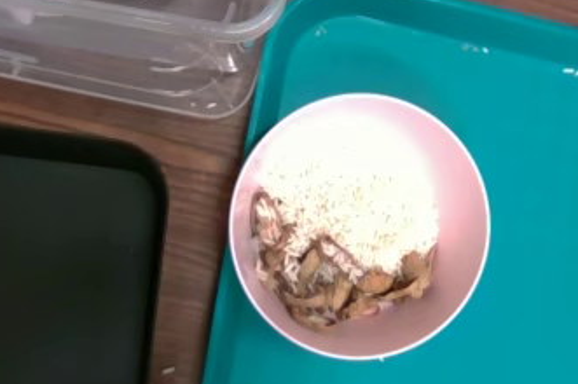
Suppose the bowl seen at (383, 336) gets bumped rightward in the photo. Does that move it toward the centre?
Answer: No.
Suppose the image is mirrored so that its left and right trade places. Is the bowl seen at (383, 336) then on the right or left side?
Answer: Left.
